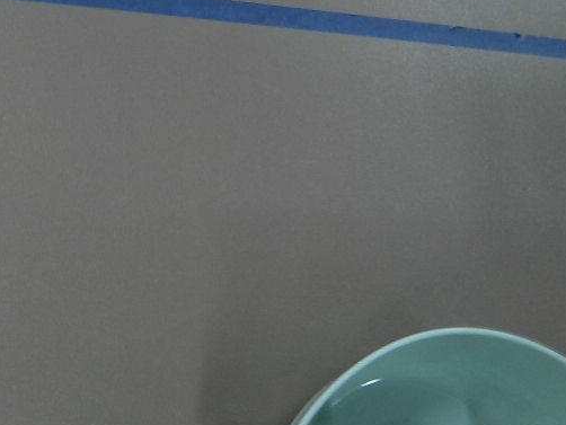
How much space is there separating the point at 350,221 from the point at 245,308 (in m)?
0.05

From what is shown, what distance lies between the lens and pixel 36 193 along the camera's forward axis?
174 millimetres

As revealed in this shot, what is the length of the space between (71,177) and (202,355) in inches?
2.96

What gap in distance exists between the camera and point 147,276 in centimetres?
17.6

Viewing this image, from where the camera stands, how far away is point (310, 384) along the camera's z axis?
180 millimetres

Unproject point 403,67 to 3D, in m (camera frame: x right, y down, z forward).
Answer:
(0.049, -0.060, 0.216)

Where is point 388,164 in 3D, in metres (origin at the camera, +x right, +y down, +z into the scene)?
(0.041, -0.019, 0.205)

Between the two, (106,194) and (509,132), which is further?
(509,132)

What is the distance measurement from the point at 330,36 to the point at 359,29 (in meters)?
0.01

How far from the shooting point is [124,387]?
6.59 inches

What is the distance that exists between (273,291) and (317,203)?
0.120 ft

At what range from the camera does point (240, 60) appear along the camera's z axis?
20.1cm

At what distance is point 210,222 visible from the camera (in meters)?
0.18

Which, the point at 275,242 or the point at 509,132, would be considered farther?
the point at 509,132

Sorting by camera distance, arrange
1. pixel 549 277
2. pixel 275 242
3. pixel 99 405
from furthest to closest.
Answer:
pixel 549 277
pixel 275 242
pixel 99 405

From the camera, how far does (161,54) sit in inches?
7.67

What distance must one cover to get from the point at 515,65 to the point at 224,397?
18.1 centimetres

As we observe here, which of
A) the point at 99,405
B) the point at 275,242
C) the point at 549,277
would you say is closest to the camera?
the point at 99,405

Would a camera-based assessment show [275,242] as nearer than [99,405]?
No

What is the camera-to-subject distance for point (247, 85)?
200 mm

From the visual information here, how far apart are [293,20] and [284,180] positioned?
68 millimetres

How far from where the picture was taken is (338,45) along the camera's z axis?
21.2cm

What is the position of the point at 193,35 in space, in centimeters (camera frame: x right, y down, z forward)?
(-3.4, -6.8, 19.9)
